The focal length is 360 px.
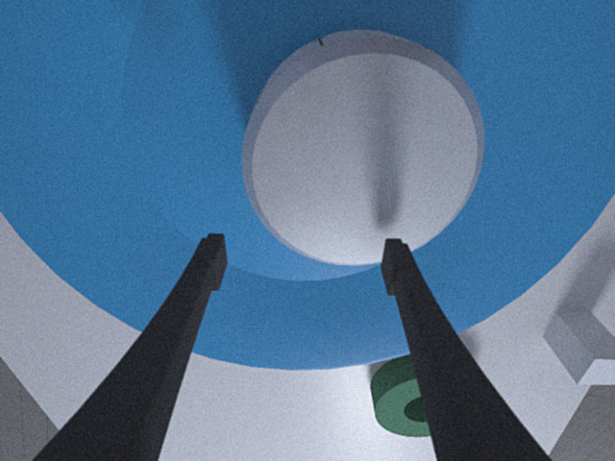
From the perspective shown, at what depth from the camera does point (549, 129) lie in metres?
0.146

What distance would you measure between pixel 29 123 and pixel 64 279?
7.3 cm

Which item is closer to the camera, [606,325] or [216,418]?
[606,325]

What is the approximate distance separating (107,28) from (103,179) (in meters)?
0.060

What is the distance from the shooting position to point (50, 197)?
15.4 centimetres

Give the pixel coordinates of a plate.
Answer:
[173,121]

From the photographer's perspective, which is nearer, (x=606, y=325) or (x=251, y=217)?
(x=251, y=217)

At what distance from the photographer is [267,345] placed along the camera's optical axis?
20.6cm

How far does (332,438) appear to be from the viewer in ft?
0.956

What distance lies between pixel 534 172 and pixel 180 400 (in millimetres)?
262

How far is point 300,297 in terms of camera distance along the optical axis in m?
0.198

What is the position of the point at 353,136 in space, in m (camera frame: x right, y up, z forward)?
(0.015, 0.030, 0.117)

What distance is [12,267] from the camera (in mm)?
193

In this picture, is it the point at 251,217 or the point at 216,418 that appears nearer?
the point at 251,217

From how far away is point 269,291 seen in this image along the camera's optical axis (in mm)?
196

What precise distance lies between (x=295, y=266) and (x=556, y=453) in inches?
12.21

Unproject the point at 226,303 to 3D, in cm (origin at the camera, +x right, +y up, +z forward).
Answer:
(-4.4, -3.9, 19.5)

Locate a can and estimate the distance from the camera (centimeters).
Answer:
[361, 147], 11.9 centimeters

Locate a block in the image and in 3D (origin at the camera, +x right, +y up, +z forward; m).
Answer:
(582, 347), at (0.150, -0.064, 0.197)

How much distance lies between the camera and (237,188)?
165 mm
